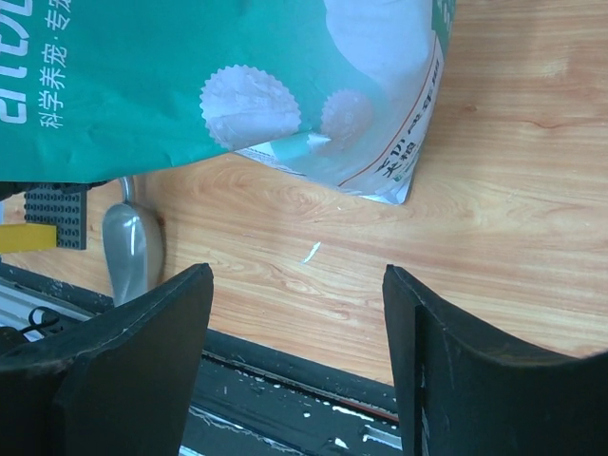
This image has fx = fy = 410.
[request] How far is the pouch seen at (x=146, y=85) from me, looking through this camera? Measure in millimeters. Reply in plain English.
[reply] 148 millimetres, roughly.
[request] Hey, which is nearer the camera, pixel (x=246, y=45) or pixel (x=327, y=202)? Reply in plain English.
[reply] That's pixel (x=246, y=45).
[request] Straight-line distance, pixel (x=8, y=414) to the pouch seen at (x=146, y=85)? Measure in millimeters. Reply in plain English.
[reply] ~122 millimetres
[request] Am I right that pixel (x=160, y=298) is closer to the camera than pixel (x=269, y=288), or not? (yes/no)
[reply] yes
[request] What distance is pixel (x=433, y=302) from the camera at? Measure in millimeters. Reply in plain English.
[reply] It's 102 millimetres away.
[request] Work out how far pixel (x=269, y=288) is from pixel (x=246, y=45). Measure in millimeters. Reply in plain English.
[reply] They're about 309 millimetres apart.
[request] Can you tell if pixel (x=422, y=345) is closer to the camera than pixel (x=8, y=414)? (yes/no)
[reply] no
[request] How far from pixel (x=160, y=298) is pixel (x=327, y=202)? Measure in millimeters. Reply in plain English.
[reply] 311 millimetres
